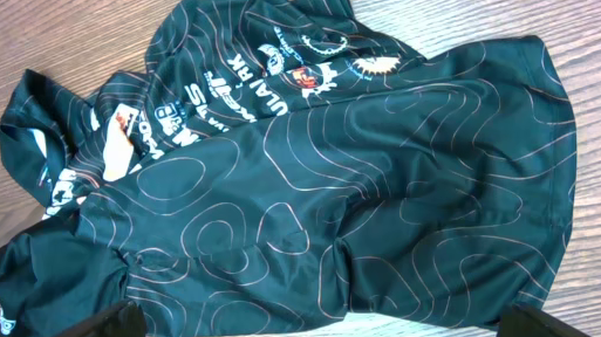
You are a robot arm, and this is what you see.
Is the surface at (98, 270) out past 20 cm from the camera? Yes
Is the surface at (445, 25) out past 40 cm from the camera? No
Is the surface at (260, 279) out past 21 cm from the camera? Yes
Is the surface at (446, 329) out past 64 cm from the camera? No
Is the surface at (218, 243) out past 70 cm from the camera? No
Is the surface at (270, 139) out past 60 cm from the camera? No
